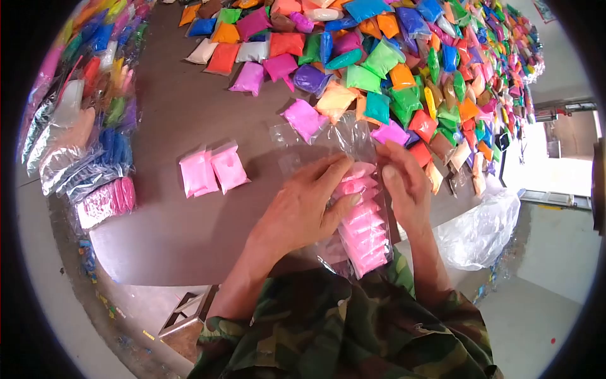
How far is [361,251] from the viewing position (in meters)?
0.306

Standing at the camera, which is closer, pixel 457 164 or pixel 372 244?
pixel 372 244

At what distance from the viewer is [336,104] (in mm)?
300

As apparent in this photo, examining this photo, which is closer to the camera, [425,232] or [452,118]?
[425,232]

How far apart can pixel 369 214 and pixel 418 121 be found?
200 mm

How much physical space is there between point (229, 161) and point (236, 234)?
0.401 feet

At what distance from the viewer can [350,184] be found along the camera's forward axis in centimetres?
29.1

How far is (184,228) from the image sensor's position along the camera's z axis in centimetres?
29.1

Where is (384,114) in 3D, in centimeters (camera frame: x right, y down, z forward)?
(11.9, -12.0, 29.0)

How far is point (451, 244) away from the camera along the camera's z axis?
459mm

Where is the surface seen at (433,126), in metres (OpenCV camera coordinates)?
(0.234, -0.117, 0.308)

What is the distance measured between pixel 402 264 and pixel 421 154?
0.269m

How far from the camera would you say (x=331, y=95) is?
0.296 metres

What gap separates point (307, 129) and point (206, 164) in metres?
0.172

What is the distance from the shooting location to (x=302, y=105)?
0.290 m

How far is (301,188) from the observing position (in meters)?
0.234

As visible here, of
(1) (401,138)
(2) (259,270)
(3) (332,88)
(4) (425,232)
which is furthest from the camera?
(1) (401,138)

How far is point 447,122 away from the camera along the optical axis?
12.43 inches

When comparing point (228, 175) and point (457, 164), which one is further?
point (457, 164)

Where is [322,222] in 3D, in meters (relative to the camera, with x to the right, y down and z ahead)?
(0.013, 0.045, 0.240)

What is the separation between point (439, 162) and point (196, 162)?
481 mm

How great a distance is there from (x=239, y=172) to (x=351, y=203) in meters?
0.175

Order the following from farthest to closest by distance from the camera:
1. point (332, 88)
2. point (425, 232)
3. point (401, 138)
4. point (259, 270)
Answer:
point (401, 138), point (332, 88), point (425, 232), point (259, 270)
